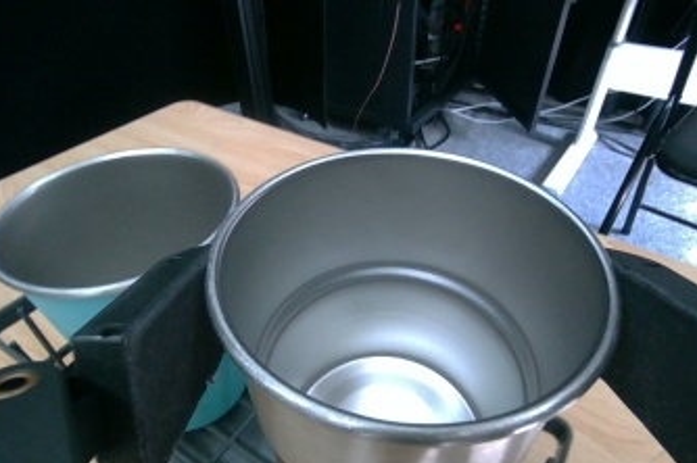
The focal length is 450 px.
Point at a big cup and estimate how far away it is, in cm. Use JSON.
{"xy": [136, 203], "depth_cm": 19.9}
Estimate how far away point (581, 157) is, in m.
1.640
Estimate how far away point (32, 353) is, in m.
0.306
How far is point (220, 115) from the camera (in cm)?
57.8
